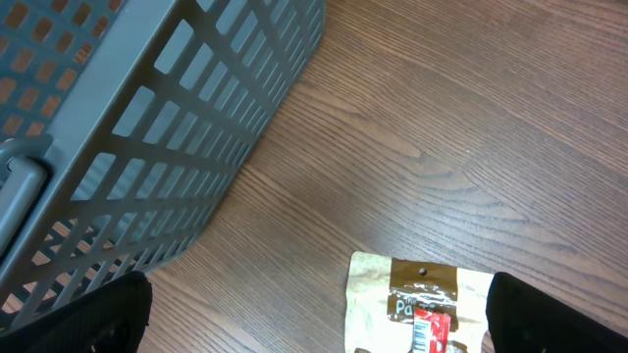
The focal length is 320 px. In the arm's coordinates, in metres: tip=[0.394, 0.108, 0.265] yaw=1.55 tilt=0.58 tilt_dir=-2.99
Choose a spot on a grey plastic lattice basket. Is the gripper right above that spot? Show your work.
Grey plastic lattice basket: pixel (151, 79)
Where the gripper would land: (340, 233)
Error right in the image ≈ -0.078 m
Error up in the image ≈ 0.082 m
Image right, in the arm's axes = (cos(yaw), sin(yaw)) = (cos(1.55), sin(1.55)) = (0.021, 1.000)
Image up, in the arm's axes = (-sin(yaw), cos(yaw)) = (-1.000, 0.021)
Move = error right × image right + error up × image up = -0.078 × (0.021, 1.000) + 0.082 × (-1.000, 0.021) = (-0.084, -0.076) m
Goal = tip + move = (0.394, 0.108) + (-0.084, -0.076) = (0.310, 0.032) m
Distance to move = √((-0.084)² + (-0.076)²) = 0.113 m
Lined up (within 0.02 m)? 0.113 ≥ 0.02, so no
